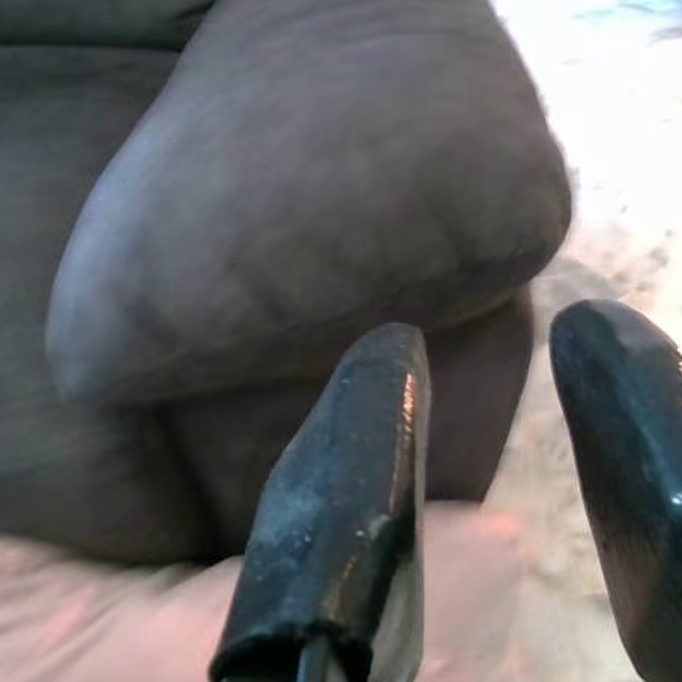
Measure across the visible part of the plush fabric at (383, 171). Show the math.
Actual size: about 23.9 cm
Edges: (81, 218), (554, 145)
Apparent size = sqrt((554 - 81)^2 + (218 - 145)^2) = 479 px
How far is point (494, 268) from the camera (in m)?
0.262
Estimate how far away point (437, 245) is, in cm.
24.8
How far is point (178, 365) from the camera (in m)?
0.279
